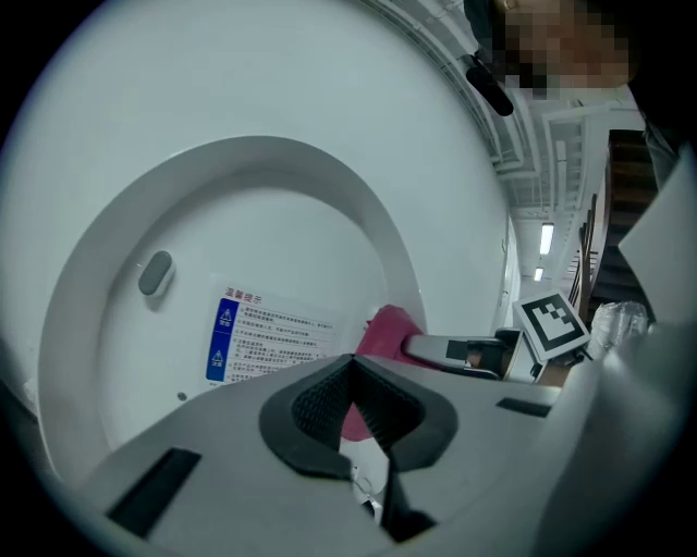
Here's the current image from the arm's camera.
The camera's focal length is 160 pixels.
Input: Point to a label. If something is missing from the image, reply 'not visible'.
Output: column 273, row 337
